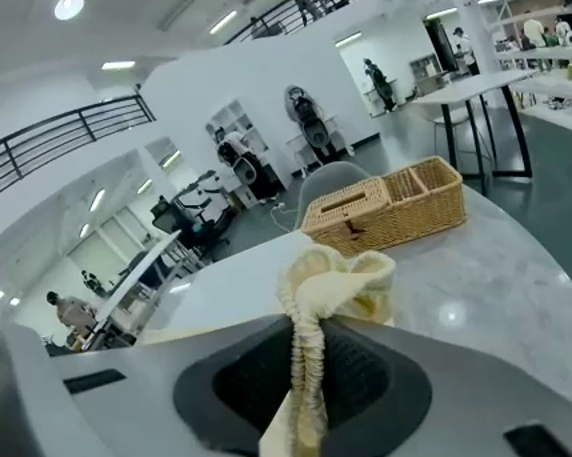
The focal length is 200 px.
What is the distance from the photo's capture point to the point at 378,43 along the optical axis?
366.7 cm

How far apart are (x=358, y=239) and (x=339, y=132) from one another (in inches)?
124.01

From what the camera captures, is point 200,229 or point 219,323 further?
point 200,229

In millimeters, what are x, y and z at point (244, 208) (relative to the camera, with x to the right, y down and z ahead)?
(-864, -411, 4175)

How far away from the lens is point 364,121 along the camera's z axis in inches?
122.78

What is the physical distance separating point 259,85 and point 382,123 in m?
2.80

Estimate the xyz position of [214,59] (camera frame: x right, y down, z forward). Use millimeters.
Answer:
(-1420, -3075, 2959)

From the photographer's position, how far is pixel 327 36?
8.048 feet

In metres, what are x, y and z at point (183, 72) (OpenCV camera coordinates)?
(-2.130, -3.031, 3.188)

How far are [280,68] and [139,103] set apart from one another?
350.0 centimetres

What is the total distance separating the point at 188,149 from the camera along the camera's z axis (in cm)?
413.8

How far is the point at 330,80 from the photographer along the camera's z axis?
2.86 metres

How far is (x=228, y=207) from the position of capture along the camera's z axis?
4187 mm

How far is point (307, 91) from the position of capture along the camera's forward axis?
3.04m

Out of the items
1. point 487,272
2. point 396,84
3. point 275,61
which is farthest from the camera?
point 396,84

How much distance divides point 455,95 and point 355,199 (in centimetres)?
122.9

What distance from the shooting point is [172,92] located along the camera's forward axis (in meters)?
3.47

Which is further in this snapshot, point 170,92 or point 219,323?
point 170,92

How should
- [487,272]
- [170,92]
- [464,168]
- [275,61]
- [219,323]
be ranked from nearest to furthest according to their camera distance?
[487,272]
[219,323]
[464,168]
[275,61]
[170,92]

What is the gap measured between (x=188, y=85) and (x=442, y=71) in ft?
20.73

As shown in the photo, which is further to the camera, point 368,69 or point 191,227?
point 368,69

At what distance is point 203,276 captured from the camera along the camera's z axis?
77.9 cm

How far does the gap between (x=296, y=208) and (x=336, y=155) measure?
3.729ft
